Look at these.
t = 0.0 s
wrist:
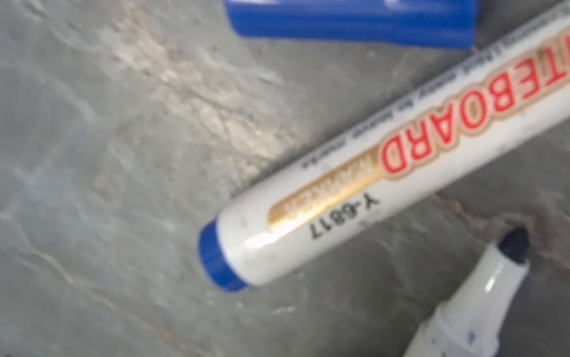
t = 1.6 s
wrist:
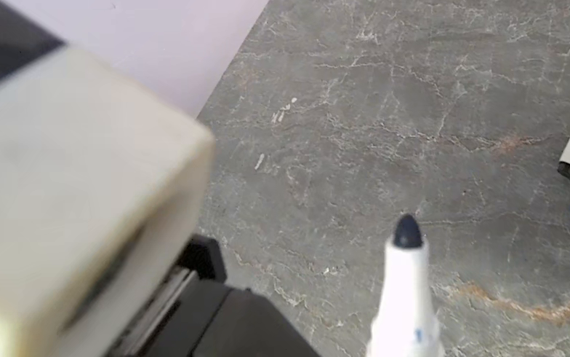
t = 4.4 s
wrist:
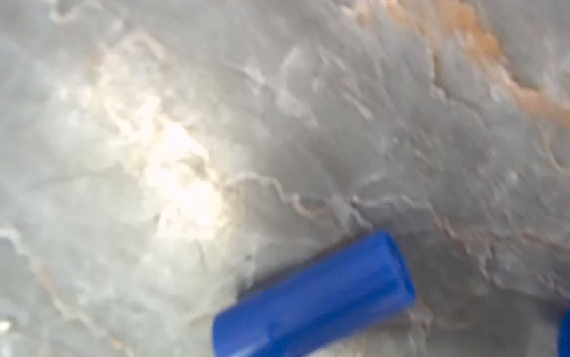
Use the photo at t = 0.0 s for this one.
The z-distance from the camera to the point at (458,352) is 7.6 cm.
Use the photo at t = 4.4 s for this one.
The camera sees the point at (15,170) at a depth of 9.8 cm.
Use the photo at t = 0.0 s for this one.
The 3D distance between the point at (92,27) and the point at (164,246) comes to 3.8 cm.
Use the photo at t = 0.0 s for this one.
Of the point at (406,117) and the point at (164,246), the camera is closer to the point at (406,117).
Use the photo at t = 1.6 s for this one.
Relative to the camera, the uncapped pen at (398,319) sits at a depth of 8.0 cm.
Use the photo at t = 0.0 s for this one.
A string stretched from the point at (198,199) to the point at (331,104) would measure 3.0 cm.
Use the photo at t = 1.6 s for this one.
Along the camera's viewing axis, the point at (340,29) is 51.3 cm out.
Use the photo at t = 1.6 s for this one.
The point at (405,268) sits 7.8 cm from the camera.
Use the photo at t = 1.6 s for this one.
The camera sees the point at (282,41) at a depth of 58.2 cm.
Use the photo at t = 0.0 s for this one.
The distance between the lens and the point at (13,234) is 10.8 cm.
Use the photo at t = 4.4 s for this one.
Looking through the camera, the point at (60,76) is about 9.1 cm away.
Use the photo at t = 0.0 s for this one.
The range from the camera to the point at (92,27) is 8.9 cm.
